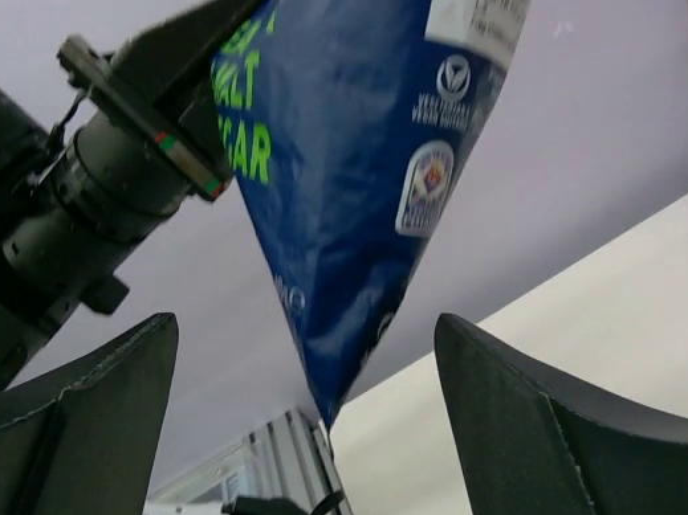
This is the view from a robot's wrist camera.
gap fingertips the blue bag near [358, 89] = 3in
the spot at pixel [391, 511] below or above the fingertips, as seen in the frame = below
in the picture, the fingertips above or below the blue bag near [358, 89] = below
